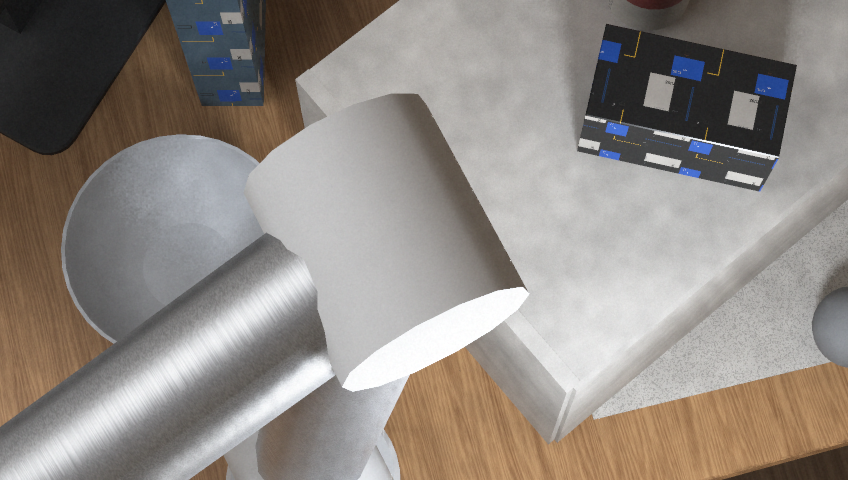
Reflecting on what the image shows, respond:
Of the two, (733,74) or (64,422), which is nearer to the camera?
(64,422)

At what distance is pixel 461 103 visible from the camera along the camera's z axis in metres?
1.39

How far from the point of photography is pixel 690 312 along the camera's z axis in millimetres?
1435

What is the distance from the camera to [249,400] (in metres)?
0.94

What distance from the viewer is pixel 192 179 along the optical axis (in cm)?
157.2

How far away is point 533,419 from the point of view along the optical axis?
1511 mm

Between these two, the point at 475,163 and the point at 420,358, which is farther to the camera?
the point at 475,163

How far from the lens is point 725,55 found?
1311 mm

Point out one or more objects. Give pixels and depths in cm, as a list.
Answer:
- box (687, 108): 130.0 cm

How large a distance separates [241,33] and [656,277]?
1.227 feet

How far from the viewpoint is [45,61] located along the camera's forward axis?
5.295ft

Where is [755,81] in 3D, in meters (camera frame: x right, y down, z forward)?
(0.229, -0.110, 1.305)

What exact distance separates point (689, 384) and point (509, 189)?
28.2cm

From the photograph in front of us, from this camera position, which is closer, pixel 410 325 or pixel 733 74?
pixel 410 325

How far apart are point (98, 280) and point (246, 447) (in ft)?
0.81

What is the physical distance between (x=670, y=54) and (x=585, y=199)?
0.412 ft

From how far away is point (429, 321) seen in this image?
0.90 metres

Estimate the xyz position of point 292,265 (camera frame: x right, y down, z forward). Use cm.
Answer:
(-6.5, 1.3, 93.0)
